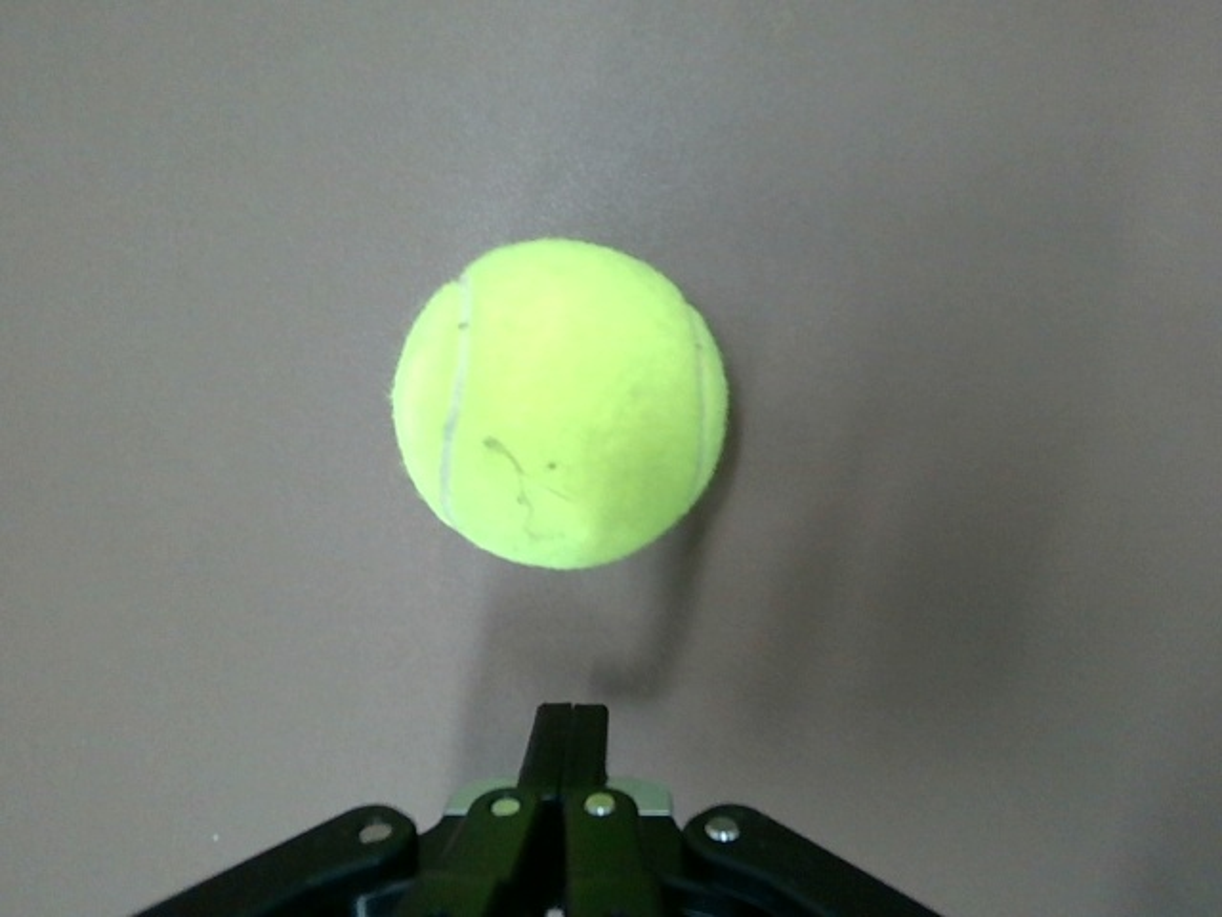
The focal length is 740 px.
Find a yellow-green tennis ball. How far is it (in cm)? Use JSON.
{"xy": [558, 396], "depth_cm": 13.1}
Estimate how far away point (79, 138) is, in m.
0.179
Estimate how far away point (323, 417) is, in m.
0.182
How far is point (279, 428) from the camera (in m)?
0.183
